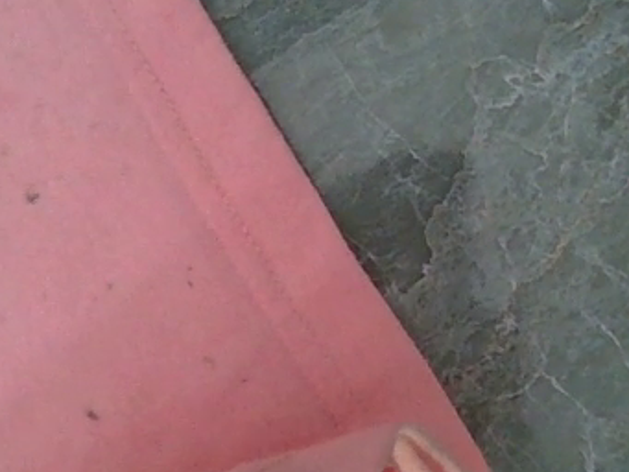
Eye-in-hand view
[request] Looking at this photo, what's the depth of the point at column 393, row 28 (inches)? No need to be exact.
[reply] About 6 in from the camera.
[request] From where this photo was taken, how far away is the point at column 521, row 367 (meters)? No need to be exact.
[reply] Roughly 0.15 m from the viewpoint.
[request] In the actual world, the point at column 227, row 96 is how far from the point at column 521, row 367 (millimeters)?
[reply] roughly 84 mm
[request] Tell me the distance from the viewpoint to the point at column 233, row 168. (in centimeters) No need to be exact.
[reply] 15 cm or so.
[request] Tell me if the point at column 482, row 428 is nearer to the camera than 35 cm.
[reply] yes
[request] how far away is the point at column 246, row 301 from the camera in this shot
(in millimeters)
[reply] I'd say 154 mm.
